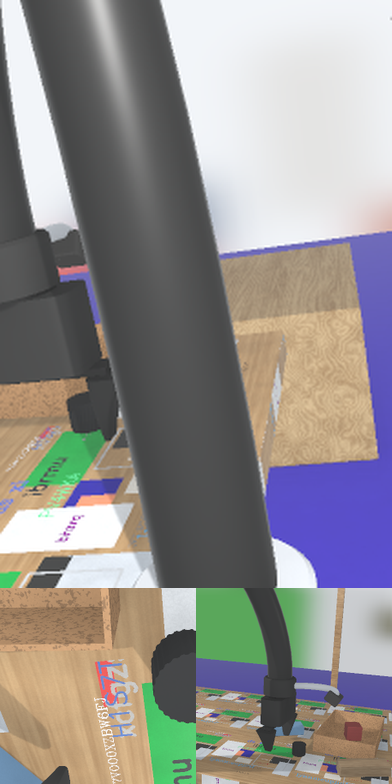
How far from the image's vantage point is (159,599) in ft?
0.409

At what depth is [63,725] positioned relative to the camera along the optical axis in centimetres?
16.2

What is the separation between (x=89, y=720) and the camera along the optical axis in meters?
0.158

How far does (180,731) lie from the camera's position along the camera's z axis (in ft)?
0.510

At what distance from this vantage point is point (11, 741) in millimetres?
170

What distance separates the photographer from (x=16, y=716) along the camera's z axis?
0.532 ft

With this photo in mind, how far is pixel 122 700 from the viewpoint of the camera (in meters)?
0.150

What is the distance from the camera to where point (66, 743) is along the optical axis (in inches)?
6.58
